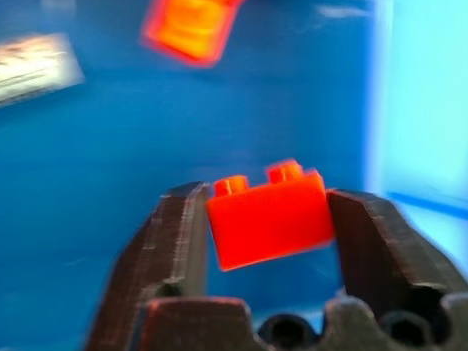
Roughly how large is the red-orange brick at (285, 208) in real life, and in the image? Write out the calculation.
True span: about 3.3 cm
Edges: (211, 227), (326, 198)
Apparent span = sqrt((326 - 211)^2 + (227 - 198)^2) = 119 px
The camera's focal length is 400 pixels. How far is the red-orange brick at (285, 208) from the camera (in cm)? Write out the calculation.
Depth = focal length * true span / apparent span = 400 * 3.3 / 119 = 11.1 cm
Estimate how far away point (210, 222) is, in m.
0.109
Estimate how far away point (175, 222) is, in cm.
8.3
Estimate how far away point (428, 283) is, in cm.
6.7
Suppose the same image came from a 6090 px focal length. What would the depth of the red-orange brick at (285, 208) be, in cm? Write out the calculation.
Depth = focal length * true span / apparent span = 6090 * 3.3 / 119 = 168.9 cm
